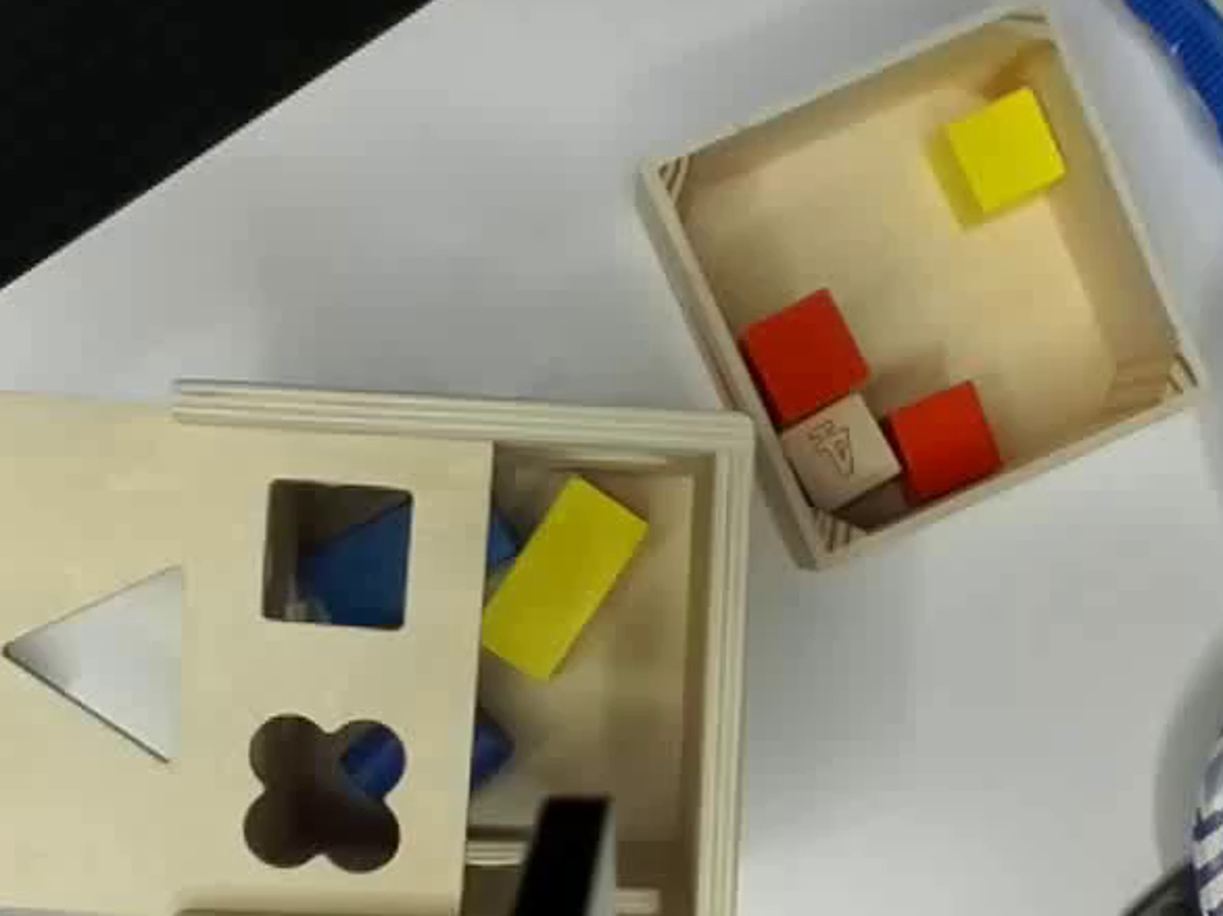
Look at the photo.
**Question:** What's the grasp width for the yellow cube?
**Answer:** 0.040 m

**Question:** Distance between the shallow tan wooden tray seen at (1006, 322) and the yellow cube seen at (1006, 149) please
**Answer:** 0.056 m

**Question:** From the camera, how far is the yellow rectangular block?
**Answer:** 0.473 m

